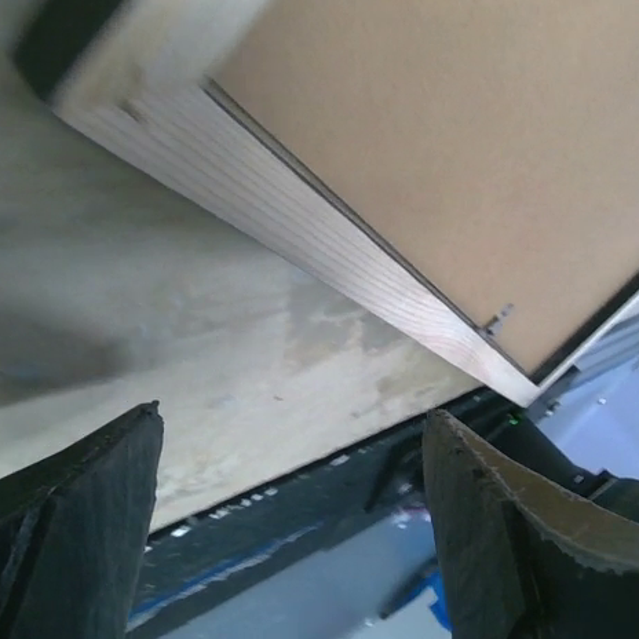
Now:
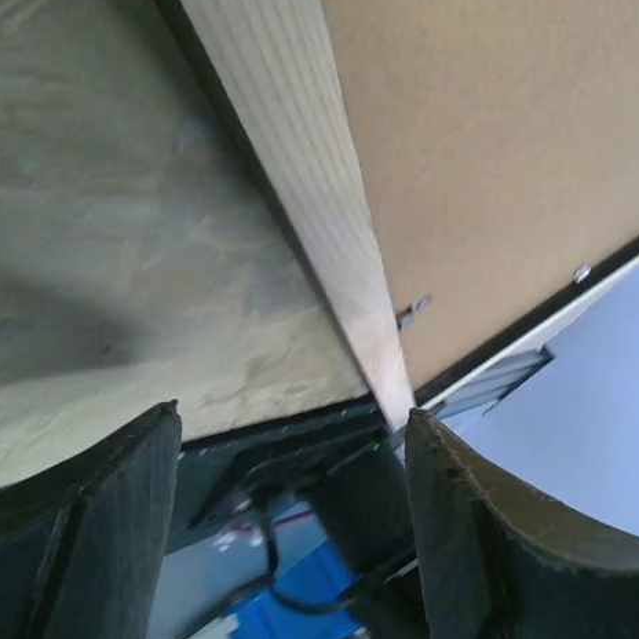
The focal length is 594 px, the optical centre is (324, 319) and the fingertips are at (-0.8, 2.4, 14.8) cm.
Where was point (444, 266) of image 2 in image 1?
[513, 282]
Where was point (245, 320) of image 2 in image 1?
[367, 356]
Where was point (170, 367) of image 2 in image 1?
[321, 399]
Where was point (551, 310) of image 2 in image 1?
out of view
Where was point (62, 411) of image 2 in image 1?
[258, 442]
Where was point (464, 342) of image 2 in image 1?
[567, 323]
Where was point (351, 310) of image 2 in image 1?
[434, 340]
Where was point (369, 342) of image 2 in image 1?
[462, 354]
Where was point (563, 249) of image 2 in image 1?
[638, 229]
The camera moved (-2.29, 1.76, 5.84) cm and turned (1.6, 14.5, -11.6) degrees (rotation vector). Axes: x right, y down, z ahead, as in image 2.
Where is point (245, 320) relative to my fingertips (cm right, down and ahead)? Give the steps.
Match in image 1: (367, 356)
Lens distortion: small
Corrected for the turn = (367, 356) rotated by (-1.6, -14.5, 11.6) degrees = (206, 366)
Shift in y = 366 - 320 = 46 px
Pixels from centre = 366 - 319 = 47 px
Depth = (focal length * move down - pixels from centre * move ahead) / shift = (594 * 1.76 - 47 * 5.84) / 46 = (1045.44 - 274.48) / 46 = 770.96 / 46 = 16.8 cm
Right of the camera = (x - centre x) * depth / focal length = (245 - 324) * 16.8 / 594 = -2.2 cm
Down from the camera = (y - centre y) * depth / focal length = (320 - 319) * 16.8 / 594 = 0.0 cm
Offset = (right, down, depth) - fingertips = (-2.2, 0.0, 16.8) - (-0.8, 2.4, 14.8) = (-1.4, -2.4, 2.0) cm
Is that point where the fingertips would close? no
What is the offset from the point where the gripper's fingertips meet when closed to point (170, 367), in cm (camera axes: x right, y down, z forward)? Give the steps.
Match in image 1: (321, 399)
Lens distortion: small
Corrected for the turn = (321, 399) rotated by (-1.6, -14.5, 11.6) degrees = (149, 401)
Shift in y = 401 - 367 = 34 px
Pixels from centre = 401 - 319 = 82 px
Depth = (focal length * move down - pixels from centre * move ahead) / shift = (594 * 1.76 - 82 * 5.84) / 34 = (1045.44 - 478.88) / 34 = 566.56 / 34 = 16.7 cm
Right of the camera = (x - centre x) * depth / focal length = (170 - 324) * 16.7 / 594 = -4.3 cm
Down from the camera = (y - centre y) * depth / focal length = (367 - 319) * 16.7 / 594 = 1.3 cm
Offset = (right, down, depth) - fingertips = (-4.3, 1.3, 16.7) - (-0.8, 2.4, 14.8) = (-3.5, -1.1, 1.9) cm
Is that point where the fingertips would close? no
